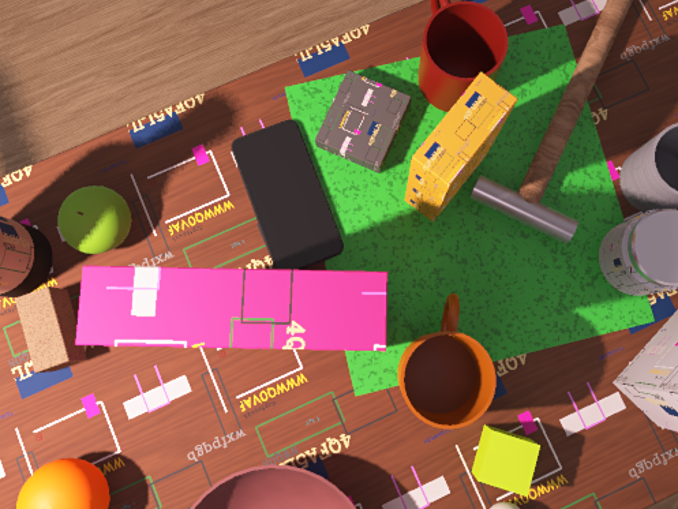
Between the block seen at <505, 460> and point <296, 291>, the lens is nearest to point <296, 291>.
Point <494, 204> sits 71.4 centimeters from the camera.
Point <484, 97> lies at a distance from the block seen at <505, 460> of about 33.3 centimeters.
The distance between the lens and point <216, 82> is 166.0 centimeters.
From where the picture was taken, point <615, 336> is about 71.3 centimeters away.
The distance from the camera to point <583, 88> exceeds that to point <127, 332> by 25.7 centimeters.
